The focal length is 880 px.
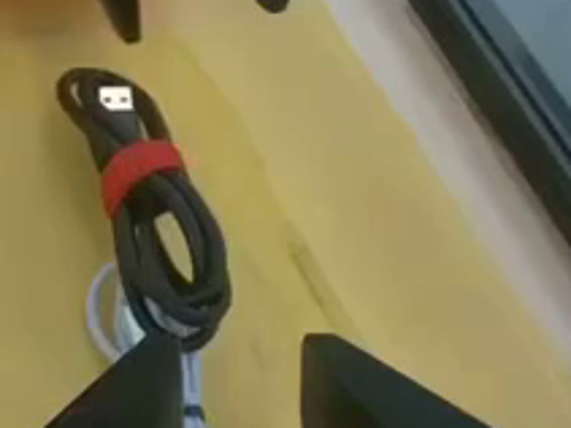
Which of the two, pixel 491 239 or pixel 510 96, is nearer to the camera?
pixel 491 239

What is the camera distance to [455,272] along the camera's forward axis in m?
0.312

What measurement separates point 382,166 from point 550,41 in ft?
6.903

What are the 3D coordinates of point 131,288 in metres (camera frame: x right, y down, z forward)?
(-0.050, 0.024, 0.276)

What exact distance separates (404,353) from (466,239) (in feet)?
0.172

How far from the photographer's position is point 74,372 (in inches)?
11.01

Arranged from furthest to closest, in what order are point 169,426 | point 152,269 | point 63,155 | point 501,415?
point 63,155
point 501,415
point 152,269
point 169,426

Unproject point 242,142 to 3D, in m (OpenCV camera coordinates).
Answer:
(-0.019, -0.030, 0.372)

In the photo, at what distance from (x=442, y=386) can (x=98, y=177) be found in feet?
0.480

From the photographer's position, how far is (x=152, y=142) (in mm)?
298

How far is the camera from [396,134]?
32.5 centimetres

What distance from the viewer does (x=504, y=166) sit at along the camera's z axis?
442 millimetres

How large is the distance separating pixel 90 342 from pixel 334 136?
125mm

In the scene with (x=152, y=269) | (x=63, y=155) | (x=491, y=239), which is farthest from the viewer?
(x=491, y=239)

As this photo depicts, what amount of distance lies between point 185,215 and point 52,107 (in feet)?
0.302

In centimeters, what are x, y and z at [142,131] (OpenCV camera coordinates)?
(-5.1, -2.9, 30.6)

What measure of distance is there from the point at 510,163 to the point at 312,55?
14.2cm

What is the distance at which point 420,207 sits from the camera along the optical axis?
0.321 meters

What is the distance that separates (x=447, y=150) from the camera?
1.412 feet

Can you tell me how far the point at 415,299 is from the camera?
32.6 cm

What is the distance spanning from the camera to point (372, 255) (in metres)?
0.341

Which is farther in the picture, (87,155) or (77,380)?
(87,155)

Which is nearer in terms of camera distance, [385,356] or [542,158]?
[385,356]
